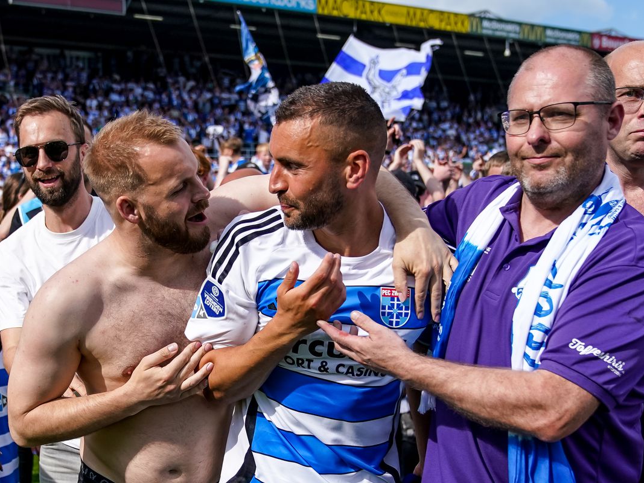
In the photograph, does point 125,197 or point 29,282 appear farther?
point 29,282

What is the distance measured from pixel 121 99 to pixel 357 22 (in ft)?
31.6

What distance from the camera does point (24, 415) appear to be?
7.59 ft

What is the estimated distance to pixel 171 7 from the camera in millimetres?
23571

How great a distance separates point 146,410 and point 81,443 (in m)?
0.59

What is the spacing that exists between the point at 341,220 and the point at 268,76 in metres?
9.66

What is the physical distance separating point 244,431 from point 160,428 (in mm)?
366

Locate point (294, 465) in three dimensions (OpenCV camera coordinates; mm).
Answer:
(-90, 745, 2189)

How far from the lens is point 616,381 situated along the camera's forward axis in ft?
5.71

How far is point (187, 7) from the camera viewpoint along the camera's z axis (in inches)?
938

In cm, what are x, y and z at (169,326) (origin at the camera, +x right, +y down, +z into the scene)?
(-57, 32, 247)

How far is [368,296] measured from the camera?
2219 mm

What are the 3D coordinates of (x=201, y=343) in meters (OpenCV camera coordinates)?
(-0.41, 0.35, 2.26)

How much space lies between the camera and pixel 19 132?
3384mm

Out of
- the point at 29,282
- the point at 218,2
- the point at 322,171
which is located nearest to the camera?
the point at 322,171

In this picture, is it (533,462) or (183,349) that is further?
(183,349)

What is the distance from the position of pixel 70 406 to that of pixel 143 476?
406mm

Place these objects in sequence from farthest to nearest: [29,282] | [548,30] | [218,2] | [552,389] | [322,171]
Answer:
[548,30] > [218,2] > [29,282] > [322,171] > [552,389]

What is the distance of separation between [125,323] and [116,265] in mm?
223

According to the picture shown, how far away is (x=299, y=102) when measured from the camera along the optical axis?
219cm

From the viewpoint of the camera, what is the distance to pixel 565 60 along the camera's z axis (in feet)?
6.64

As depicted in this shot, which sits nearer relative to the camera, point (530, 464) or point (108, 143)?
point (530, 464)

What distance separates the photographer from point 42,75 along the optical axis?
2388 cm
